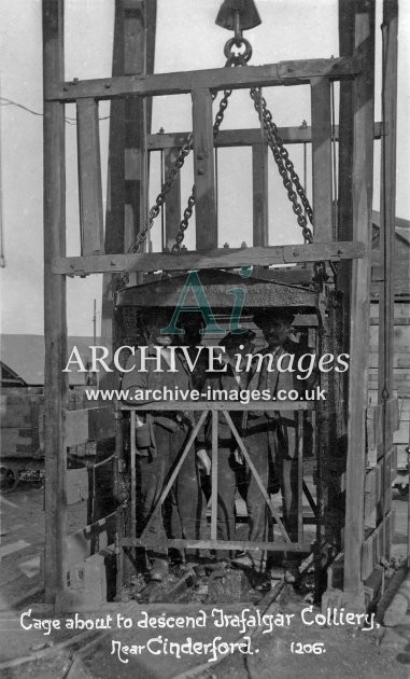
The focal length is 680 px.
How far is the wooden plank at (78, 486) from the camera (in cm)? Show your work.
Edge pixels: (76, 468), (76, 504)
Actual size ≈ 27.0 cm
Size in the image = 504 − 468 = 36 px
Depth = focal length × actual size / size in the image = 680 × 27.0 / 36 = 510.0 cm
